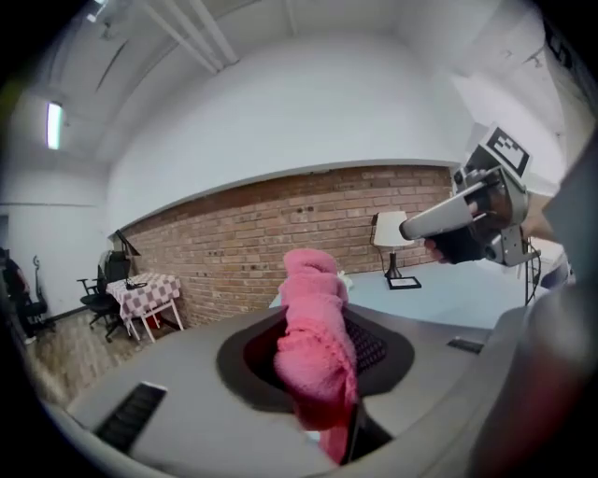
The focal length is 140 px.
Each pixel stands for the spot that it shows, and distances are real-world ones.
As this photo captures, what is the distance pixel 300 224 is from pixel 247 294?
26.31 inches

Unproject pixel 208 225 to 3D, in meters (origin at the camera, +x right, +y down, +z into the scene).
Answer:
(-0.775, -0.082, 0.991)

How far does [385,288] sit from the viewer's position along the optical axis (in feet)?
1.960

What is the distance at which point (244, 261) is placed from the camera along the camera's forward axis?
0.961 metres

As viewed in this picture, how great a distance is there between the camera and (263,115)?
28.42 inches

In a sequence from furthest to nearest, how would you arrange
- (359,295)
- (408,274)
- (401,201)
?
1. (401,201)
2. (408,274)
3. (359,295)

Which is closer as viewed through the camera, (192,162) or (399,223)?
(399,223)

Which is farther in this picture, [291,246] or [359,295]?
[291,246]

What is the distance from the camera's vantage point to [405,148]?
625 mm

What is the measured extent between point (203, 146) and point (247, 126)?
38.6 centimetres

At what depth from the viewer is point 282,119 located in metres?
0.708

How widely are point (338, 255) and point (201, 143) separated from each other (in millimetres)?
1294

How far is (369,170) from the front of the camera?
795 mm

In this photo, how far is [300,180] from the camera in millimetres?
864

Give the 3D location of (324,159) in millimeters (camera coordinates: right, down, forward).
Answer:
(99, -413, 699)

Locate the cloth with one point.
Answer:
(314, 347)

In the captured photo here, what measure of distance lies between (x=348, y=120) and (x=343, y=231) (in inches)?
25.97

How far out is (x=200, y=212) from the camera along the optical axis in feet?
3.269
